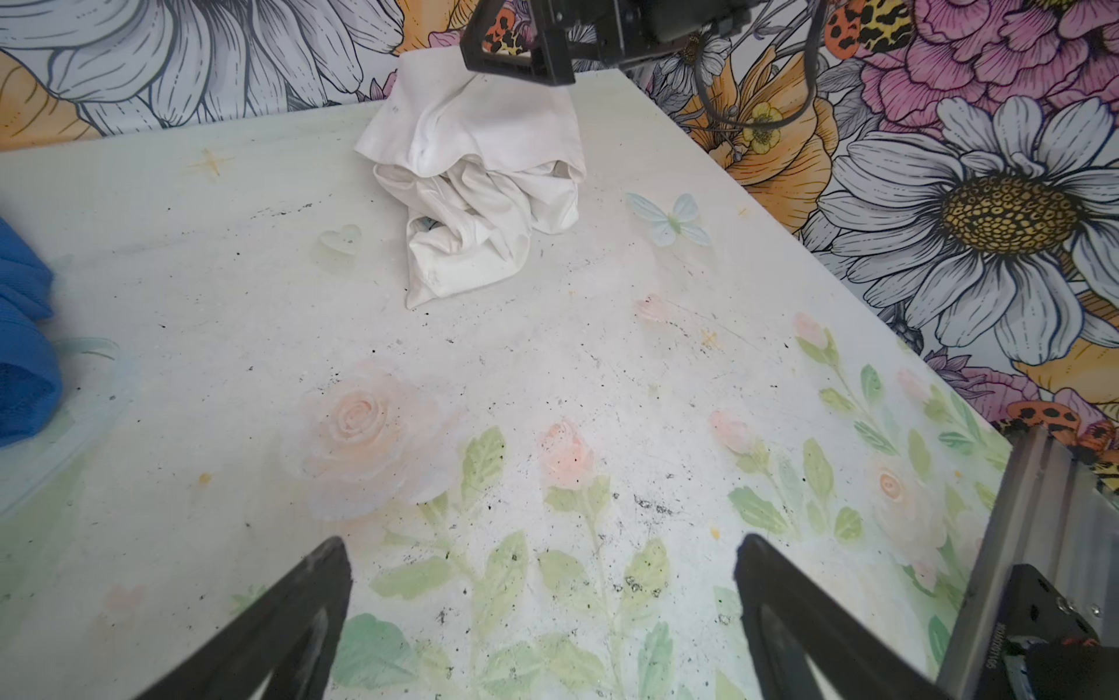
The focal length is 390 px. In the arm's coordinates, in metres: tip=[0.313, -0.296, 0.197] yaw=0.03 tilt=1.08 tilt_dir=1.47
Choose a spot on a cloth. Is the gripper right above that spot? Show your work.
Cloth: at (472, 144)
Going straight down, the gripper lands at: (471, 602)
Gap right in the picture: about -0.036 m
Gap up in the picture: about 0.289 m
Picture right, in the arm's axes = (cos(yaw), sin(yaw)) = (cos(0.03), sin(0.03)) = (1.000, 0.030)
Picture up, in the arm's axes = (-sin(yaw), cos(yaw)) = (-0.030, 1.000)
Move = gap right * picture right + gap up * picture up = -0.036 * (1.000, 0.030) + 0.289 * (-0.030, 1.000) = (-0.045, 0.288) m
New position = tip + move = (0.313, -0.296) + (-0.045, 0.288) = (0.268, -0.008) m
Distance to move = sqrt((-0.045)^2 + 0.288^2) = 0.291 m
Lined up (within 0.02 m)? 0.291 >= 0.02, so no
